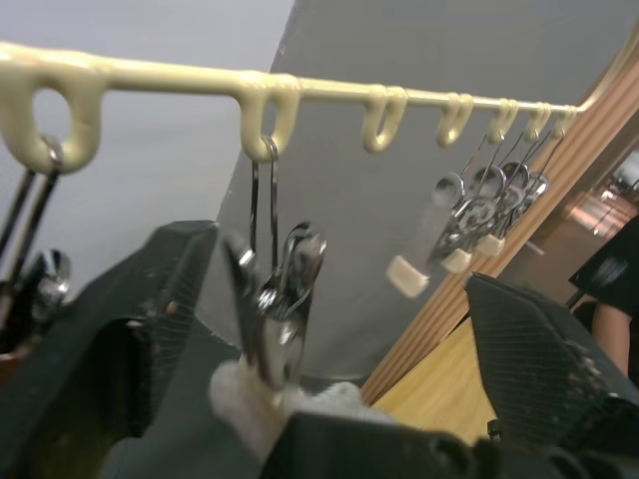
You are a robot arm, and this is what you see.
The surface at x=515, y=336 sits 84 mm from the camera.
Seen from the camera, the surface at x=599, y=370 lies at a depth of 66 mm.
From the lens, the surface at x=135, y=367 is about 66 mm away.
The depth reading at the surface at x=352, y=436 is 52 mm.
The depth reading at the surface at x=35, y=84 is 75 mm.
